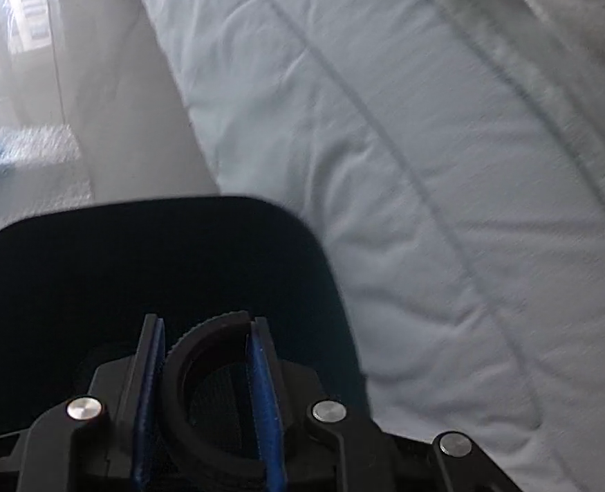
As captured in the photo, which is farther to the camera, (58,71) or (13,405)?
(58,71)

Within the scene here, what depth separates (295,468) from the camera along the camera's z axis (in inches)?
2.77

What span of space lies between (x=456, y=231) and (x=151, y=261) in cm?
17.5

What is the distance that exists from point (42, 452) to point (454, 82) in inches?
7.25

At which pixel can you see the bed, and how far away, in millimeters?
(382, 75), 185 millimeters

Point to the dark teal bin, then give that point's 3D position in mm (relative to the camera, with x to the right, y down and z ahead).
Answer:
[43, 290], at (-155, 29, 223)

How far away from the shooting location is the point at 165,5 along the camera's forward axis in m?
0.352

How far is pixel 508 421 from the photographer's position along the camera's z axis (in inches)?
5.87

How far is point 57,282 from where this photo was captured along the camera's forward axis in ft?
0.741

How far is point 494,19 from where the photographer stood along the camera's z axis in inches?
6.22

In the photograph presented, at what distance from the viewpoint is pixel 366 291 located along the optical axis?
218 millimetres

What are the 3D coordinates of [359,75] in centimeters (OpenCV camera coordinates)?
(3.1, -8.1, 19.4)

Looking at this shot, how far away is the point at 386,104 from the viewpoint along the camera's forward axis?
0.187 meters

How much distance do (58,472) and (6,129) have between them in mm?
641

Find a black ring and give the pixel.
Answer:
(209, 428)

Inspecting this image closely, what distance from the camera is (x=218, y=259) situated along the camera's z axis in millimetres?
259

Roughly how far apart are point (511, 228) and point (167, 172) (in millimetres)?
507

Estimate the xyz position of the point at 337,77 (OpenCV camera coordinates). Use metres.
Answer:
(0.020, -0.084, 0.205)

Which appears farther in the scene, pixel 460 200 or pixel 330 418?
pixel 460 200

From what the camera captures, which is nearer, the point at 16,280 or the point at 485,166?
the point at 485,166
